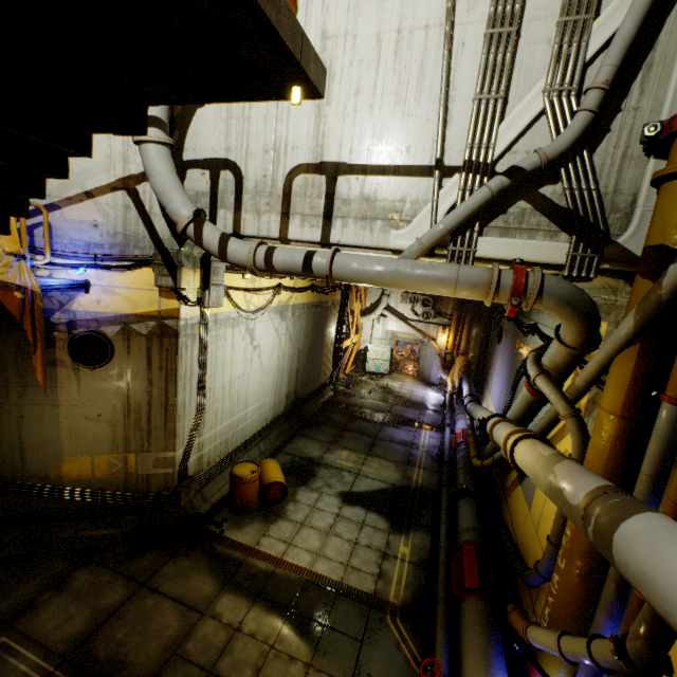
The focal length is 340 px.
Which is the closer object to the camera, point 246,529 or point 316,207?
point 316,207

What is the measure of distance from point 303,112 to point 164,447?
25.6 ft

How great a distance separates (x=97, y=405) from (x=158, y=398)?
1213mm

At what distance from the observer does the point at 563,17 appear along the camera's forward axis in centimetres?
453

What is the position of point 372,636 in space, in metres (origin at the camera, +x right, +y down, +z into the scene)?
(0.66, 5.74, 6.52)

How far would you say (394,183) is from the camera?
18.5 feet

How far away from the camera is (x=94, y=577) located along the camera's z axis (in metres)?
7.04

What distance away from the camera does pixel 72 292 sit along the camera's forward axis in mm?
6922

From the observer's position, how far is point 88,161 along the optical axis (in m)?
6.54

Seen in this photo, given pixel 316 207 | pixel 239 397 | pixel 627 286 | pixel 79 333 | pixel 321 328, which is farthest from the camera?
pixel 321 328

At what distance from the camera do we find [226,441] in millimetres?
10266

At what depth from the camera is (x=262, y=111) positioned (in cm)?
618

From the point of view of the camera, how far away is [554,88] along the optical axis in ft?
15.3

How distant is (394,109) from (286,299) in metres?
7.82

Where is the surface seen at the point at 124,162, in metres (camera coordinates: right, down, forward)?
(-4.24, -3.49, 6.70)

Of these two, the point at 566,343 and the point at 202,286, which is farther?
the point at 202,286

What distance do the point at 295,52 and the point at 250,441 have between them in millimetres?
11083

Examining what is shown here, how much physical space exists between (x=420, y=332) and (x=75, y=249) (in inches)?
773

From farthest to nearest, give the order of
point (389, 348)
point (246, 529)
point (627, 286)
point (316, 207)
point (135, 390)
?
point (389, 348), point (246, 529), point (135, 390), point (316, 207), point (627, 286)

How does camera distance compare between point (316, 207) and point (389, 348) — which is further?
point (389, 348)

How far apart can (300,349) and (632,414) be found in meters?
11.5

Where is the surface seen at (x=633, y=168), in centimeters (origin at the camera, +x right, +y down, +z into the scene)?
(405, -233, 465)

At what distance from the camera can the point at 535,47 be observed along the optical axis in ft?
15.7
